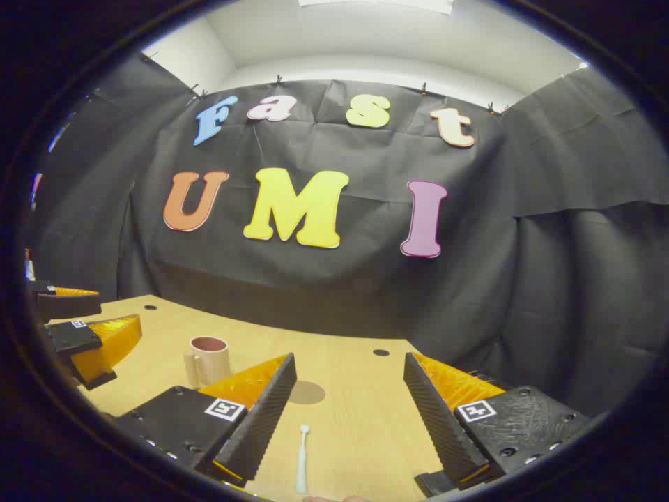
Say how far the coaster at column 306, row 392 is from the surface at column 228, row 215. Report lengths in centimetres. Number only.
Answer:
73.3
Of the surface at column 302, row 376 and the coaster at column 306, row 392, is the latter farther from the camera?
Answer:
no
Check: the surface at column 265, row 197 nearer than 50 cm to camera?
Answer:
no
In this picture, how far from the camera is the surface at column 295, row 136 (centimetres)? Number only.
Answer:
83.5
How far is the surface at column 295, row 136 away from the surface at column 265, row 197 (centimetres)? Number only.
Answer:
33.9
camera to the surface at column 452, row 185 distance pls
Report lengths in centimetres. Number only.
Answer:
74.6
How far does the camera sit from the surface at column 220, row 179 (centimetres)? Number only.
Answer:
81.2
